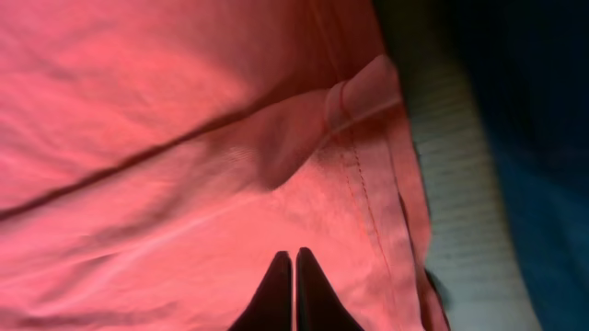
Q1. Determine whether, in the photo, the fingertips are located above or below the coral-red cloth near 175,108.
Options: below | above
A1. below

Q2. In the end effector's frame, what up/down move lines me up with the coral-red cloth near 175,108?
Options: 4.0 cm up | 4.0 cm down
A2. 4.0 cm up

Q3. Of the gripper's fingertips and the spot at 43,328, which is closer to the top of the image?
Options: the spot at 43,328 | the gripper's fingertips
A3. the gripper's fingertips

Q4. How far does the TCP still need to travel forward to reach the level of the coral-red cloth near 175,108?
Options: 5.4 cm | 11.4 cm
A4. 5.4 cm

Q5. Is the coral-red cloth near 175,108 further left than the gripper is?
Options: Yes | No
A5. Yes

